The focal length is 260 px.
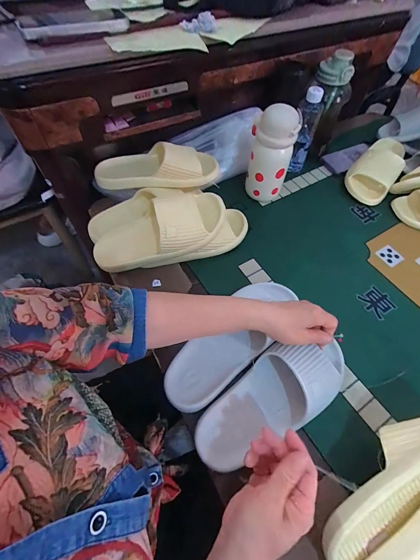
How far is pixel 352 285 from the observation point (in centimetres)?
51.2

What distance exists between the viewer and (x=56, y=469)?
19.8 cm

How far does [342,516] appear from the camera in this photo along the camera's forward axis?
0.929 ft

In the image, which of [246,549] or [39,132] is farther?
[39,132]

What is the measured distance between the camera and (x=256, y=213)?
632 millimetres

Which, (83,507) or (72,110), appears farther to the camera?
(72,110)

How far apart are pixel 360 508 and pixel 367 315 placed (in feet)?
0.994

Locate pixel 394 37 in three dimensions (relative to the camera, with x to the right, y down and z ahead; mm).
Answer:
(506, -665, 715)

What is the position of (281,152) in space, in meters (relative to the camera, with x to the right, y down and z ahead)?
(0.144, -0.257, 0.523)

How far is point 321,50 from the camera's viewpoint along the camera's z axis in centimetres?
61.1

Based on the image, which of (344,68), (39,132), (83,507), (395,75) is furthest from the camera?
(395,75)

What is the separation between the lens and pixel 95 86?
1.411 feet

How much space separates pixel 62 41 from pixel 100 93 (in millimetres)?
78

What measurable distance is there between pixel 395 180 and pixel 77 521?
2.680 feet

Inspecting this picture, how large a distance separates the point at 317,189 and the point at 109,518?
718 millimetres

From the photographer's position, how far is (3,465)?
17.9 cm

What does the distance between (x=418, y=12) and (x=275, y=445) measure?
154.4 cm

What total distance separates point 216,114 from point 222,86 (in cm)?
5.1

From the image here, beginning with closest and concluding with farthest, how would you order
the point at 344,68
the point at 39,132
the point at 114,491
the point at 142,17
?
the point at 114,491
the point at 39,132
the point at 142,17
the point at 344,68

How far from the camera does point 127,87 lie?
0.459 m

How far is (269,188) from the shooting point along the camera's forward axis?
59.6cm

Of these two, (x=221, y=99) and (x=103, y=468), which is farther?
(x=221, y=99)

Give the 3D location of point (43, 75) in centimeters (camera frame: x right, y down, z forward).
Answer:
(-25.7, -31.6, 40.3)
